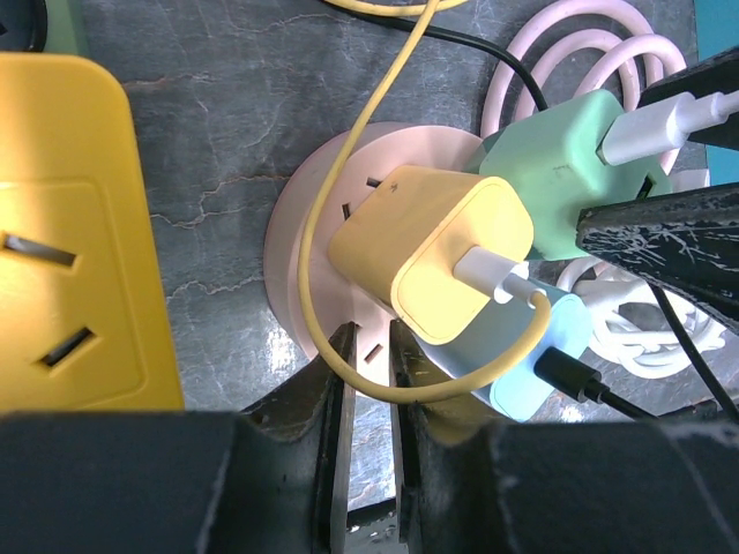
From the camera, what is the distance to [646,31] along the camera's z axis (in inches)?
8.00

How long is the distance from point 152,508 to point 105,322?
0.126 feet

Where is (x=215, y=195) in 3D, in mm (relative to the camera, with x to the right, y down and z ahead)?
(-53, -27, 148)

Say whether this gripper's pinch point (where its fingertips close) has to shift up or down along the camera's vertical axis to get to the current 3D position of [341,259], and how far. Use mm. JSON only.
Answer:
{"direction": "up", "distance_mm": 24}

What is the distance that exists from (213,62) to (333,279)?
75 mm

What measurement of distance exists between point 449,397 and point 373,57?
12.4 centimetres

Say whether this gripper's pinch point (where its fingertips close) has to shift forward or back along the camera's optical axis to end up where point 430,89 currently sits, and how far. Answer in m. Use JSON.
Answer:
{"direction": "forward", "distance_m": 0.023}

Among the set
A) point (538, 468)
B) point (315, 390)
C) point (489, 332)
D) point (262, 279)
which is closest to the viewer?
point (538, 468)

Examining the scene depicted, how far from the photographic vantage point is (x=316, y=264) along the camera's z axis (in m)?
0.139

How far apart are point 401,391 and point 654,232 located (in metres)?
0.067

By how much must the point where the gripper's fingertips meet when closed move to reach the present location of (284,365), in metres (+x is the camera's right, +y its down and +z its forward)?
(-0.034, 0.016, 0.029)

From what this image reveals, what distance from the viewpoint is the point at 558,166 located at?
11.1cm

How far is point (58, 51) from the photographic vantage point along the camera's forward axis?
0.317 feet

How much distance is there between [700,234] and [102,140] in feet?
0.357

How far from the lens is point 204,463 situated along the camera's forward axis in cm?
3.6

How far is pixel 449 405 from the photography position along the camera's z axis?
0.083m

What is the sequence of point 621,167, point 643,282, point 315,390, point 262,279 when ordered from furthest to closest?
point 643,282 → point 262,279 → point 621,167 → point 315,390

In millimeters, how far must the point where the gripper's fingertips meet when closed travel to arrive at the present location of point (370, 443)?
87

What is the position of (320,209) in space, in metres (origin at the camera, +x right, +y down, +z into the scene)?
(-0.016, -0.020, 0.131)

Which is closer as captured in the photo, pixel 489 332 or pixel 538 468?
pixel 538 468

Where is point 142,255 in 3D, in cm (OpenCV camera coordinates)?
(-3.2, -0.3, 6.1)

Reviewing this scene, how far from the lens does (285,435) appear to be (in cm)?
6.3

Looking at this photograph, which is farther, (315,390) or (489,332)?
(489,332)

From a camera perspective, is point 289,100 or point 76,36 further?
point 289,100

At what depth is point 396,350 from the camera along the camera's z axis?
0.120 meters

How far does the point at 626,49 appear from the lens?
0.578 ft

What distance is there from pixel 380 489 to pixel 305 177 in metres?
0.161
